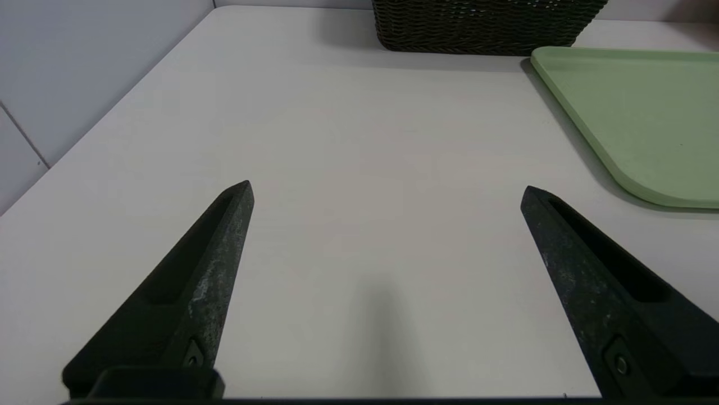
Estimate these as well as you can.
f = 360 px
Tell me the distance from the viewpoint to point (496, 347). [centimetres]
18 centimetres
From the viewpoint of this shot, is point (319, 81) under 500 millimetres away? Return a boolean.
true
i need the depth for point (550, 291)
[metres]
0.20 metres
